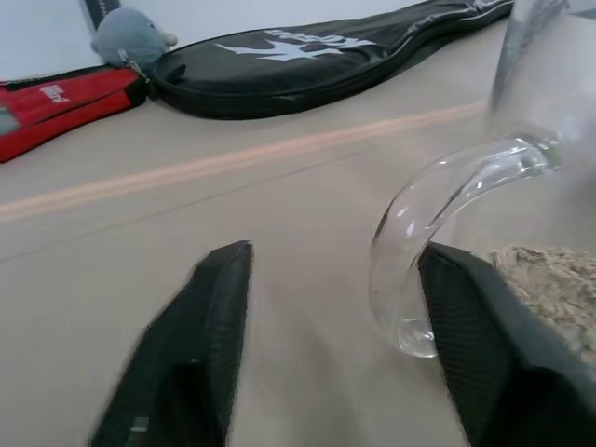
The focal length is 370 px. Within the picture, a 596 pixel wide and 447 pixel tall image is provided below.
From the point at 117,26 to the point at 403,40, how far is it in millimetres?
304

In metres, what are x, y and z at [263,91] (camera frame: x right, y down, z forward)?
(-0.031, -0.113, 0.314)

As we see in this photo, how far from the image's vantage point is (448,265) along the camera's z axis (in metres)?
0.08

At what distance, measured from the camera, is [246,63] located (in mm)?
358

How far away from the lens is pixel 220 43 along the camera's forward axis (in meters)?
0.44

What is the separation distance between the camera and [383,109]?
0.32 metres

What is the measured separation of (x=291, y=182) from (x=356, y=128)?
92mm

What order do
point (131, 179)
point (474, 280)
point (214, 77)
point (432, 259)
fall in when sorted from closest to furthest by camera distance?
point (474, 280), point (432, 259), point (131, 179), point (214, 77)

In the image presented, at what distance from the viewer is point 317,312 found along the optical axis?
151 mm

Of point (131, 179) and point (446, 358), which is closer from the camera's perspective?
point (446, 358)

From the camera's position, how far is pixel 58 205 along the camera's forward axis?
22.9cm

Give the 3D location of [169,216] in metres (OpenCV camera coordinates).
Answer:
(-0.075, -0.005, 0.214)

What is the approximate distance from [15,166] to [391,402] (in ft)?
1.00

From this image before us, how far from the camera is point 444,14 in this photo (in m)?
0.45

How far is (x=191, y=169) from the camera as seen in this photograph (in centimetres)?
25.5

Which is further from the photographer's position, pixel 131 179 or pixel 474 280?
pixel 131 179

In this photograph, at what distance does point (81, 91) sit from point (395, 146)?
0.29 m
